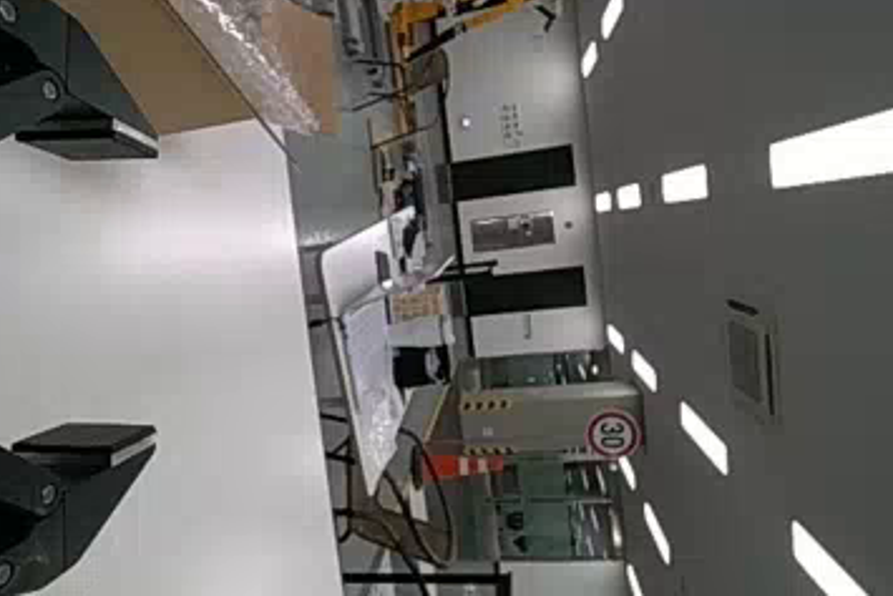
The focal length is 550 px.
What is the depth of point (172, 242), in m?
0.495
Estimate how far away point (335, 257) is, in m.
1.254
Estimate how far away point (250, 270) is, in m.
0.624
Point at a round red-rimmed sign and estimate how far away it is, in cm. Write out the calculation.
Pixel: (612, 433)
Opposite edges: (587, 433), (640, 433)
Size in pixels = 640 - 587 = 53 px
Actual size: about 44.6 cm
Distance from the camera = focal length * actual size / size in pixels = 550 * 44.6 / 53 = 462.8 cm
